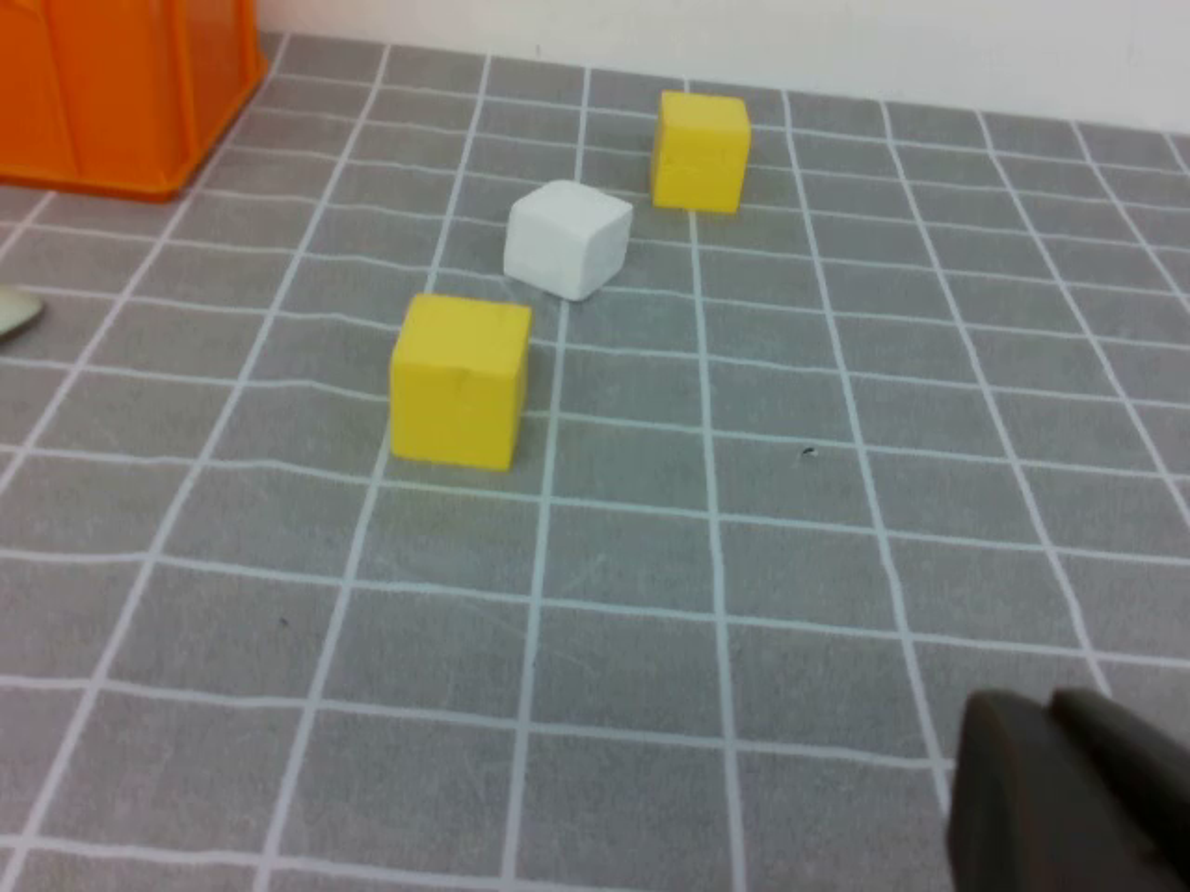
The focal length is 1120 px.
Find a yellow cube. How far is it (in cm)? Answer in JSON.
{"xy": [460, 354], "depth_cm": 31.6}
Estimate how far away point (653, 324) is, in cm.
40.4
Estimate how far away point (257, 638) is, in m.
0.277
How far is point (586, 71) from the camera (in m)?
0.571
